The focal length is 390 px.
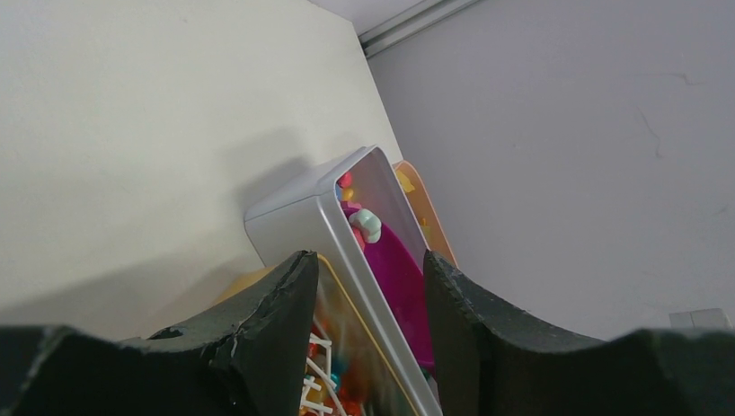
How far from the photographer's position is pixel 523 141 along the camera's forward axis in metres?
0.535

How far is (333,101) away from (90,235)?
0.873ft

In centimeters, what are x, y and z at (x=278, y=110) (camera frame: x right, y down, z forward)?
(-6.5, -7.1, 28.9)

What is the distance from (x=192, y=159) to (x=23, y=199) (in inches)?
3.09

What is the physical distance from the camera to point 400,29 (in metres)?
0.544

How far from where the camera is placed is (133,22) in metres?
0.197

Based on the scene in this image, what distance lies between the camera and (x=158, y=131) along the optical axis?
0.628 feet

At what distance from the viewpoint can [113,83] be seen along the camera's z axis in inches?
7.00

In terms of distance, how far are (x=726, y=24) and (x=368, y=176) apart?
0.463 m

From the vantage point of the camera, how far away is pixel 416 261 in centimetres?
32.1

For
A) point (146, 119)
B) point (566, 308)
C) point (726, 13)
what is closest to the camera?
point (146, 119)

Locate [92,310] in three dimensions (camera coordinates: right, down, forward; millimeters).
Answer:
(-101, 38, 142)

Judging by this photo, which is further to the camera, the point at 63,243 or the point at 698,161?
the point at 698,161

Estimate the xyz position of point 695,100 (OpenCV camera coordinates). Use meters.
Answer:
(0.395, -0.130, 0.458)

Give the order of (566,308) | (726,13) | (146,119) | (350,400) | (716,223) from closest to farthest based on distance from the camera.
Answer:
1. (146,119)
2. (350,400)
3. (726,13)
4. (716,223)
5. (566,308)

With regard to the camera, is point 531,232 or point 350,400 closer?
point 350,400

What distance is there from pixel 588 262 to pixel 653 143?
0.581ft

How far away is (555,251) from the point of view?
1.820 feet

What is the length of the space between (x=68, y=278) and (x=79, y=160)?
0.155ft

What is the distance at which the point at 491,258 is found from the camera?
58.8 cm

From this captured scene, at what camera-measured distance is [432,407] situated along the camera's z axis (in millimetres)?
247

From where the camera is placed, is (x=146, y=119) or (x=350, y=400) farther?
(x=350, y=400)
